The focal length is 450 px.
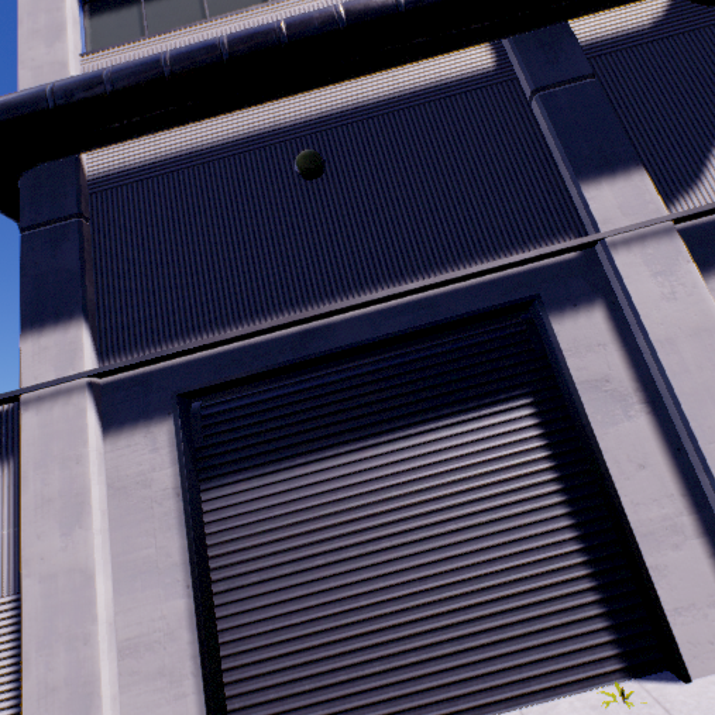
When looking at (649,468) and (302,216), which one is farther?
(302,216)

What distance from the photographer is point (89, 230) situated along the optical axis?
22.8 feet

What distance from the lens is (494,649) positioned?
17.5ft

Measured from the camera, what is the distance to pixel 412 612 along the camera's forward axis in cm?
553

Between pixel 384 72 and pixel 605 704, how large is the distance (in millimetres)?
8733

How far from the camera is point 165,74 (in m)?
6.07

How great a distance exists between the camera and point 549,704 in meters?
5.11

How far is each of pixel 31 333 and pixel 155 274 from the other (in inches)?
71.3

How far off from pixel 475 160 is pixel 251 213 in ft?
11.3

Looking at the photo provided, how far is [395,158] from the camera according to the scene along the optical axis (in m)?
6.61

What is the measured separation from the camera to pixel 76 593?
18.3 ft

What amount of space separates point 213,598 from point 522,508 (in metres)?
3.95

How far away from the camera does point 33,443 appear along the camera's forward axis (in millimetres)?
6070

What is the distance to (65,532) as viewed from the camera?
227 inches

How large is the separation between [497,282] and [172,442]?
4774mm

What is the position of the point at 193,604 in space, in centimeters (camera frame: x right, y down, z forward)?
(-190, 286, 559)

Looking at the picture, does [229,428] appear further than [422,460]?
Yes

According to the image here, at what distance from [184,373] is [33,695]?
3.81 metres

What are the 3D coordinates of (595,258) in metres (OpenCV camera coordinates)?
(3.22, -1.34, 5.88)

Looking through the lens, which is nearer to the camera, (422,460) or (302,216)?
(422,460)

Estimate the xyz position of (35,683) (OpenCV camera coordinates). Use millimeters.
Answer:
(-3543, 3576, 5421)
